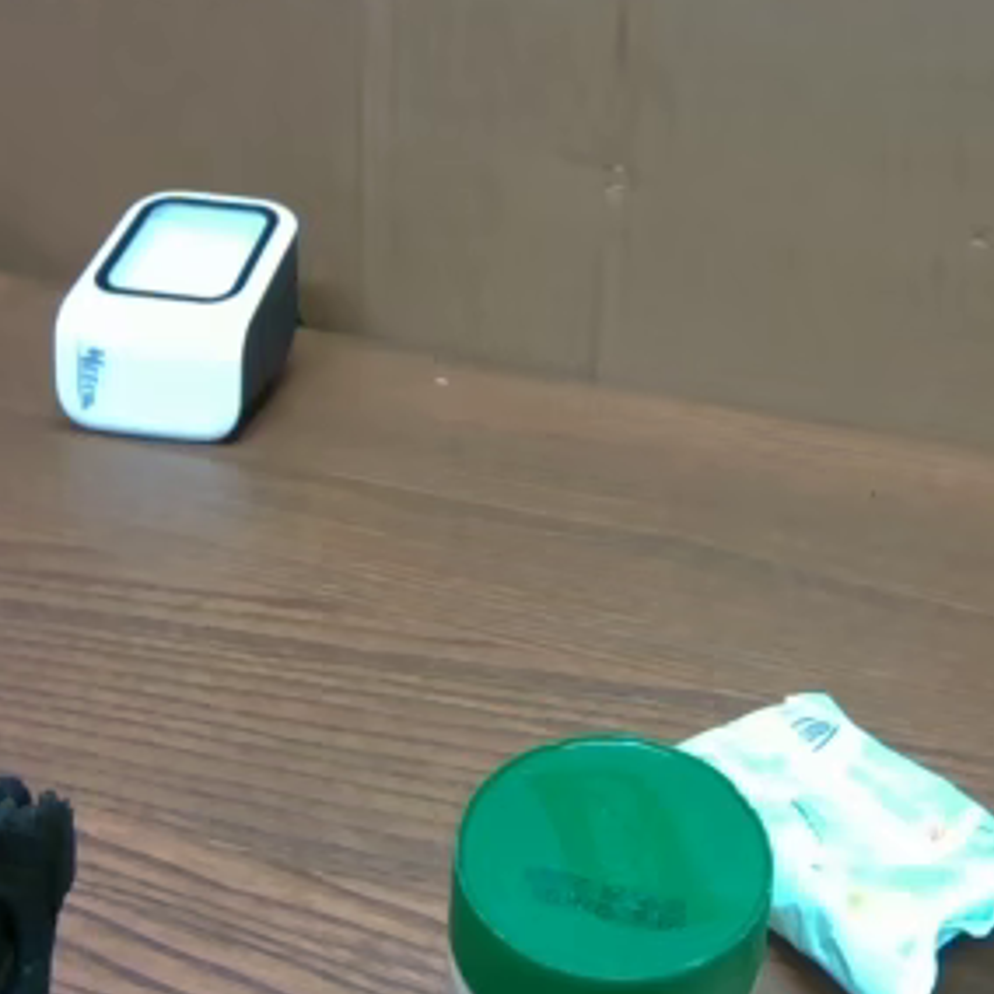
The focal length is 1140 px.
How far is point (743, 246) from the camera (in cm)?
60.5
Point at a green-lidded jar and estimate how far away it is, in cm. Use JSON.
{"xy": [614, 862], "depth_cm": 22.5}
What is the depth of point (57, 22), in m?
0.660
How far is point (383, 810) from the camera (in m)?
0.343
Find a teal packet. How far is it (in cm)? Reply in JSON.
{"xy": [911, 873], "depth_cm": 30.1}
